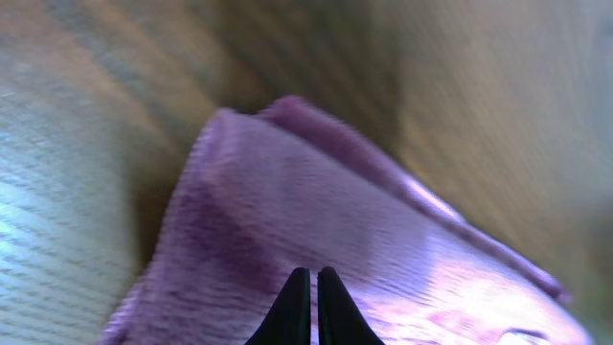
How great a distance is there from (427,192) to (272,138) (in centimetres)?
9.7

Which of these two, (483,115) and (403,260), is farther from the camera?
(483,115)

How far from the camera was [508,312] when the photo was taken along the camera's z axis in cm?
22.8

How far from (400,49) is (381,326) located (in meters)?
0.140

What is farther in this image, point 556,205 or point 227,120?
point 556,205

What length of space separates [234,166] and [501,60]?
17.2 centimetres

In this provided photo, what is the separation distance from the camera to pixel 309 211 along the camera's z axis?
12.8 cm

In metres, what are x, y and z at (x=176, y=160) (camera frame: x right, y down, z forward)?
(-0.044, -0.004, 0.103)

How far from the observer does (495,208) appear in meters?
0.208

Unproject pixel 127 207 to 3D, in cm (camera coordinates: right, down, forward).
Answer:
(-5.7, 1.1, 9.8)

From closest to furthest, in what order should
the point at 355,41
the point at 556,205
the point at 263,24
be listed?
the point at 263,24 → the point at 355,41 → the point at 556,205

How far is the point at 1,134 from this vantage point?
0.081 meters

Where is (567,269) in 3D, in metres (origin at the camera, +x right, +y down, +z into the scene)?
(0.244, 0.091, 0.290)

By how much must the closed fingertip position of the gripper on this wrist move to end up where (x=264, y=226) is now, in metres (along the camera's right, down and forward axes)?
(-0.016, -0.013, 0.023)

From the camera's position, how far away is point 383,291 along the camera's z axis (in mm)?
157

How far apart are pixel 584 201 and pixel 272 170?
317 mm

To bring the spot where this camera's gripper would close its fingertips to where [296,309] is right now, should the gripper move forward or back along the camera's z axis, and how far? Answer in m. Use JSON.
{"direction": "back", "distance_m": 0.026}

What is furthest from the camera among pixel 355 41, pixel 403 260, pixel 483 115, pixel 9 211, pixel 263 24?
pixel 483 115

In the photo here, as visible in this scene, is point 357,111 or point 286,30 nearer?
point 286,30

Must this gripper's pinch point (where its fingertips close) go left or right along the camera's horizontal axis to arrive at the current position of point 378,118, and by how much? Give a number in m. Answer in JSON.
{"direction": "right", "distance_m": 0.033}

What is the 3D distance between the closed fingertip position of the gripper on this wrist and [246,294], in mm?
35

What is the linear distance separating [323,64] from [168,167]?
0.231ft

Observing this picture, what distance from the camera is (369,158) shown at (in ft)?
0.475

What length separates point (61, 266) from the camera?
0.092m

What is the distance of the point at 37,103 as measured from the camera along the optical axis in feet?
0.273

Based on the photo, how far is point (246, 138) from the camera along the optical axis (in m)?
0.112

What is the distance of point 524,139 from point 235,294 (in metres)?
0.211
